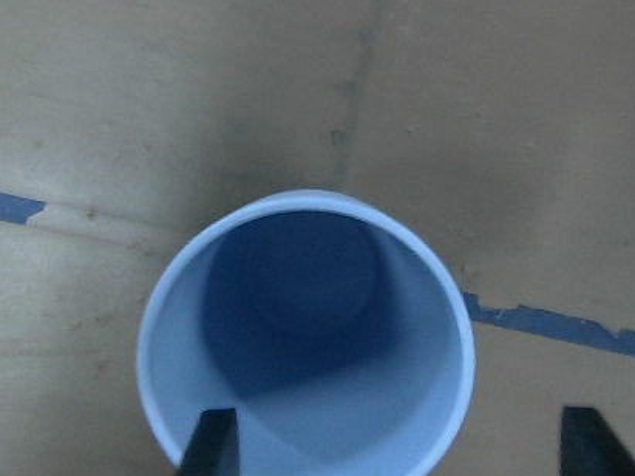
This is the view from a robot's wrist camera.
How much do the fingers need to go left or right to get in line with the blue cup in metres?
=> Left: 0.03 meters.
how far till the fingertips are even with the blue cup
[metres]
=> ~0.11 meters.
